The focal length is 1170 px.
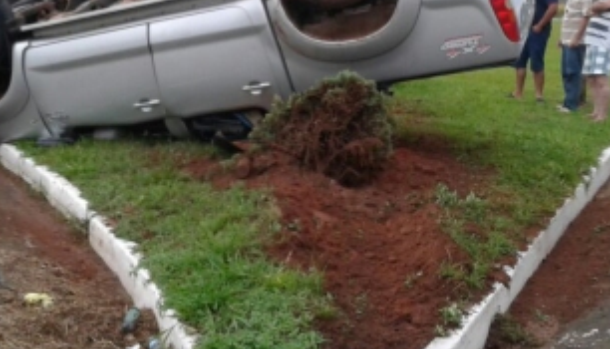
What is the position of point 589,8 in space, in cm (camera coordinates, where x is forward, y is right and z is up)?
(1194, 291, 169)

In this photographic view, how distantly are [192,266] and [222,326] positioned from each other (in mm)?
748

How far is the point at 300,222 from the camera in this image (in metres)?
6.16

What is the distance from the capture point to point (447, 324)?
520 cm

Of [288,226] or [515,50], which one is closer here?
[288,226]

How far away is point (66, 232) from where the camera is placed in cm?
711

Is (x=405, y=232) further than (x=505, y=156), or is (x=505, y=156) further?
(x=505, y=156)

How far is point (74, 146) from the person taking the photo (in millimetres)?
8646

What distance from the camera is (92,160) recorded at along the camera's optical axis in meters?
8.14

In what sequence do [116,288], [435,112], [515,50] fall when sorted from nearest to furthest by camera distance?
1. [116,288]
2. [515,50]
3. [435,112]

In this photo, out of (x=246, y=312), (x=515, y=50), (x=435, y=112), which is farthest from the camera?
(x=435, y=112)

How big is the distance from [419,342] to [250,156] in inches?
102

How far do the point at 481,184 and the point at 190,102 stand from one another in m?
2.14

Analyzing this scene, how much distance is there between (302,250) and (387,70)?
8.21 feet

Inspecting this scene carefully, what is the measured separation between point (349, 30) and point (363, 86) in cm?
111

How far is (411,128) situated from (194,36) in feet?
8.24

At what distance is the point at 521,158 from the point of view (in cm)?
881

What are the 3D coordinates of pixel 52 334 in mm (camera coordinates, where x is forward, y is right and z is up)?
(5287, -1130, -713)

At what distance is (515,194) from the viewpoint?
25.3 ft

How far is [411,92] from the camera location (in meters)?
13.1

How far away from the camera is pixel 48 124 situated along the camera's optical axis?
8784 millimetres

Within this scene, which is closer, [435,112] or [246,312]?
[246,312]

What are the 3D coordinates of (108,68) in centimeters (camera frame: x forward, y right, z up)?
(840, -141, 76)
